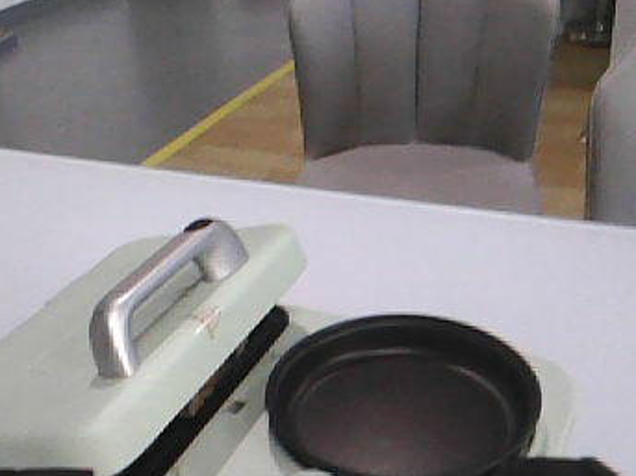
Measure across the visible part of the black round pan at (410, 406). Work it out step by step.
Physical size: about 15.8 cm
Edges: (267, 408), (538, 408)
Size in pixels = 538 - 267 = 271 px
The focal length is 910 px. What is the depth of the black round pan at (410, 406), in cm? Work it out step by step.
Depth = focal length * physical size / size in pixels = 910 * 15.8 / 271 = 53.1 cm
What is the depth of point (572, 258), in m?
0.81
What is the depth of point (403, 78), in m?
1.78
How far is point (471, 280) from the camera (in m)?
0.79
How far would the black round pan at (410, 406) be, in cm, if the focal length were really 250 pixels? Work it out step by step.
Depth = focal length * physical size / size in pixels = 250 * 15.8 / 271 = 14.6 cm
